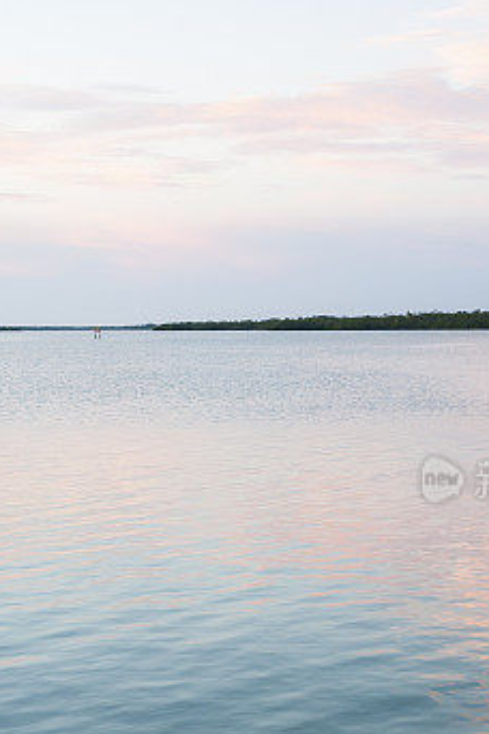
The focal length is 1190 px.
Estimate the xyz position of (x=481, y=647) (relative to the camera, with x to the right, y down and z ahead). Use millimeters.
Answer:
(2927, 3473, 14539)

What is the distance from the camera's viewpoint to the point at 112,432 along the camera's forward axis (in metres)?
46.6

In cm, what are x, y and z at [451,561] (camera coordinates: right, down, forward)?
(350, 331, 2006)

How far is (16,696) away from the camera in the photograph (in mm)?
12474

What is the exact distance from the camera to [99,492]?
29.0 meters

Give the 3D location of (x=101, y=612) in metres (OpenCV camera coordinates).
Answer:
(-1.98, 3.43, 16.19)

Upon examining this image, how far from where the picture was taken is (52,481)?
31.1 metres

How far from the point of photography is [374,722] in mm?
11572

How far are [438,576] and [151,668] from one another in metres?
6.79

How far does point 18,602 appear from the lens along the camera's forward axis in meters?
17.0

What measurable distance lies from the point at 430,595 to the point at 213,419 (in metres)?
35.1

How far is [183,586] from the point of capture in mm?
17815

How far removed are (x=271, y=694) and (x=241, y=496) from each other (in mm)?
15247

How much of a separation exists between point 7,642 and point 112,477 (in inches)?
675

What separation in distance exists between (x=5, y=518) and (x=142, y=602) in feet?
29.4

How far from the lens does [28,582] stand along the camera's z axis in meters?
18.3

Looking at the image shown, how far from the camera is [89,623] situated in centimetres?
1561
